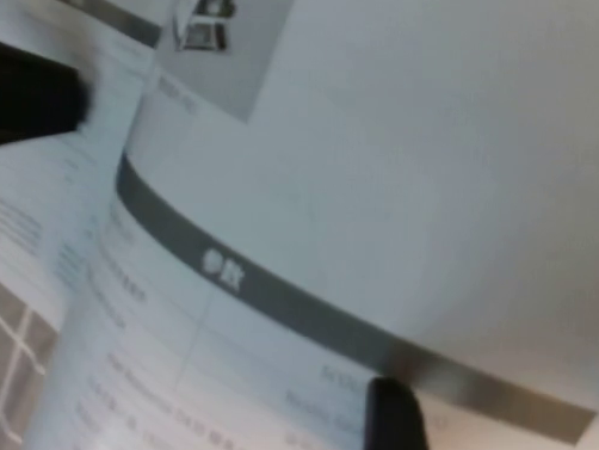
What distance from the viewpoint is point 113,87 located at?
26.2 cm

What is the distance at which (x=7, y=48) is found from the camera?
249mm

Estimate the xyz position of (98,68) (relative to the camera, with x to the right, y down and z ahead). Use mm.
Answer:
(-74, -58, 266)

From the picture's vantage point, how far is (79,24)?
0.887ft

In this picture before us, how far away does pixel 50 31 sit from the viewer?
0.922ft

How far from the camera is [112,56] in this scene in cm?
26.2

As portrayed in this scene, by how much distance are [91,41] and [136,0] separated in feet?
0.091

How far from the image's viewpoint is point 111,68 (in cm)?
26.3

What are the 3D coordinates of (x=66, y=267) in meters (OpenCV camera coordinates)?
(-0.095, 0.018, 0.292)

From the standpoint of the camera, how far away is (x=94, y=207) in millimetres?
276

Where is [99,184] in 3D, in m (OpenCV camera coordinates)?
(-0.076, -0.015, 0.273)

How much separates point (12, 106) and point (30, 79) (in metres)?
0.011

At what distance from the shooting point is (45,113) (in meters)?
0.256

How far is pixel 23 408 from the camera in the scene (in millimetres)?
320
